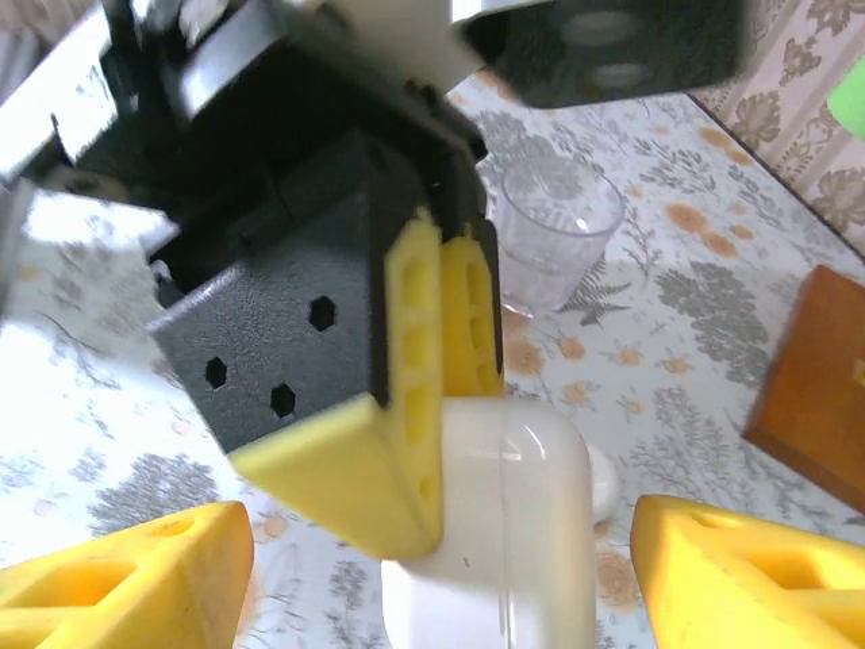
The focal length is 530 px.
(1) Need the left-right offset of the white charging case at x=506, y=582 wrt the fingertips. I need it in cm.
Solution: Right: 1.1 cm
